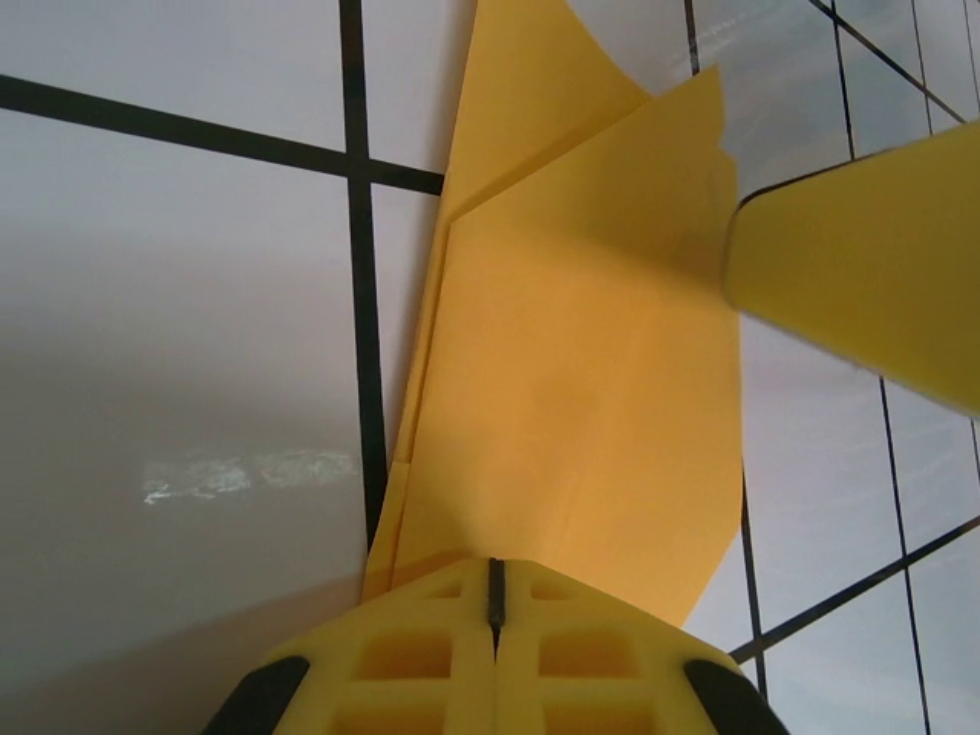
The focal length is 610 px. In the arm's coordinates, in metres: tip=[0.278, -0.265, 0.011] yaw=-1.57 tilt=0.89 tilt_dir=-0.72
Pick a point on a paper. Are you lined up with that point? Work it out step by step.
Paper: at (570, 443)
Spot straight below the gripper: (473, 586)
Error right in the picture ~ 0.020 m
Error up in the picture ~ 0.024 m
Picture right, in the arm's axes = (cos(yaw), sin(yaw)) = (cos(-1.57), sin(-1.57)) = (0.001, -1.000)
Picture up, in the arm's axes = (-sin(yaw), cos(yaw)) = (1.000, 0.001)
Move = error right * picture right + error up * picture up = 0.020 * (0.001, -1.000) + 0.024 * (1.000, 0.001) = (0.024, -0.020) m
Target = tip + move = (0.278, -0.265) + (0.024, -0.020) = (0.302, -0.285) m
Length of the move = sqrt(0.024**2 + (-0.020)**2) = 0.031 m
Lined up (within 0.02 m)? 0.031 >= 0.02, so no
